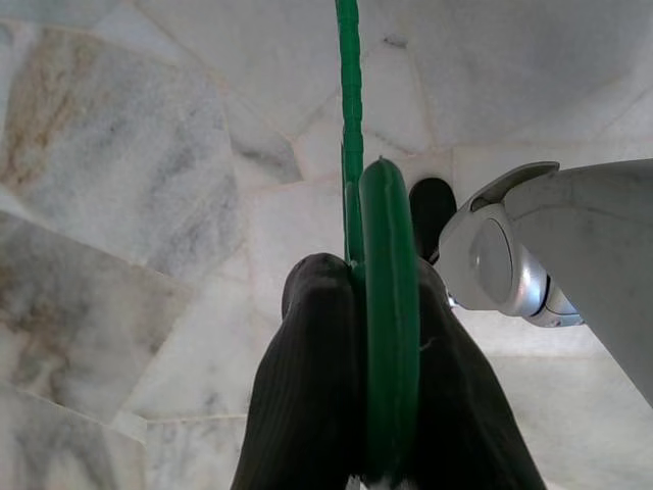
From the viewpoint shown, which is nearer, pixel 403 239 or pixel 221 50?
pixel 403 239

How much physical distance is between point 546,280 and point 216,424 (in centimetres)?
65.2

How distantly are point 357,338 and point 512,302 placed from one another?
0.784 feet

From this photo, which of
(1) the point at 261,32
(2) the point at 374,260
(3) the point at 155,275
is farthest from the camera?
(3) the point at 155,275

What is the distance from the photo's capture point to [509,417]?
5.9cm

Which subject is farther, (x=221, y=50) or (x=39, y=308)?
(x=39, y=308)

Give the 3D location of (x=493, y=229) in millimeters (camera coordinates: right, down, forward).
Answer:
(113, -10, 284)

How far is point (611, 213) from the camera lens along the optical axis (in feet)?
0.552

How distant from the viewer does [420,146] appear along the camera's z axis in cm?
59.0

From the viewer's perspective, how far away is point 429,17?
1.828ft

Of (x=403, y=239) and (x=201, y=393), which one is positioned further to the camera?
(x=201, y=393)

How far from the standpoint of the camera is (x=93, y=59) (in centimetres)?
63.5

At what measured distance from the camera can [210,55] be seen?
610 millimetres

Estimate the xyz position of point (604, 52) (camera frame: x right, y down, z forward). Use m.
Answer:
(0.367, -0.255, 0.547)

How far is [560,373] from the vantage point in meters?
0.631

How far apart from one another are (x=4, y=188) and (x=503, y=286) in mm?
802

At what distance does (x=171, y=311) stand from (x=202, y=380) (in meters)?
0.132

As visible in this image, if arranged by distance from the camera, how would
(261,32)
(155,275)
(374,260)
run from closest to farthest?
(374,260)
(261,32)
(155,275)

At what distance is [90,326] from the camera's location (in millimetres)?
723

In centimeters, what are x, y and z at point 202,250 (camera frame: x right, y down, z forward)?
(-20.8, 1.2, 67.1)

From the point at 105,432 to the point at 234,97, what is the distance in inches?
25.57

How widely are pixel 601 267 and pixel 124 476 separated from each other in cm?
89.4

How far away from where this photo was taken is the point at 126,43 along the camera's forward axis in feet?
2.045
